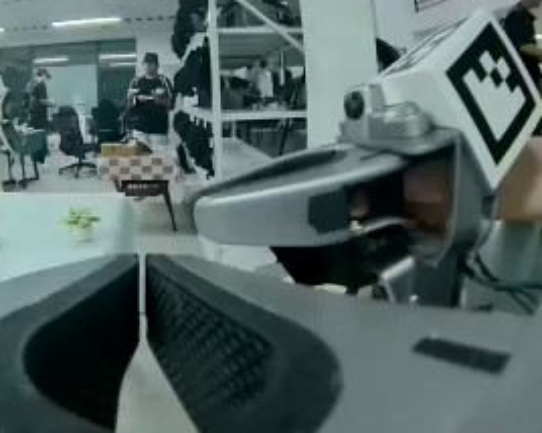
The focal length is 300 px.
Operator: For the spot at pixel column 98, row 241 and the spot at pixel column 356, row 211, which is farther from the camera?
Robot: the spot at pixel column 98, row 241
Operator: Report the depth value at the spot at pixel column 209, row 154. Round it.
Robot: 149 cm
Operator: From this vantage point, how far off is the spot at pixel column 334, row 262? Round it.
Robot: 20 cm
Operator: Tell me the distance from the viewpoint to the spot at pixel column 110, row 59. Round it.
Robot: 364 cm
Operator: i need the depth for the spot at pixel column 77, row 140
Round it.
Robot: 377 cm
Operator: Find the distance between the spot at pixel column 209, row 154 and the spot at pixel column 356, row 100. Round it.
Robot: 137 cm
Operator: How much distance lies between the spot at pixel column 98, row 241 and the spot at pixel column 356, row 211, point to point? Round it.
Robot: 72 cm
